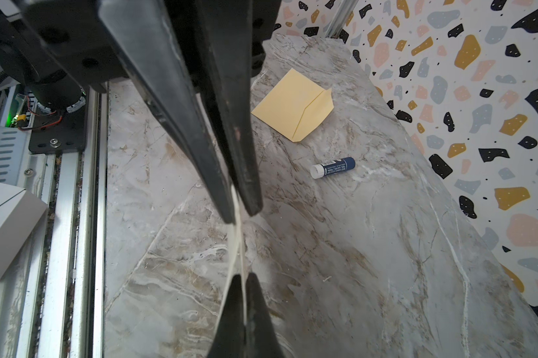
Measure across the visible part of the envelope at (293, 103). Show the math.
Actual size ≈ 14.2 cm
Opposite edges: (274, 86), (318, 125)
Size in the image = √((318 - 274)² + (125 - 86)²) = 59 px
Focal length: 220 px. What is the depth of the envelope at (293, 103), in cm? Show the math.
Distance = focal length × actual size / size in the image = 220 × 14.2 / 59 = 52.9 cm
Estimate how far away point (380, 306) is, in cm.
34.7
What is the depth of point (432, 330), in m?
0.349
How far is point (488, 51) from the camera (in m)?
0.454
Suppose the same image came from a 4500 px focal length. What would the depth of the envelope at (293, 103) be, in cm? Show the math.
Distance = focal length × actual size / size in the image = 4500 × 14.2 / 59 = 1083.1 cm
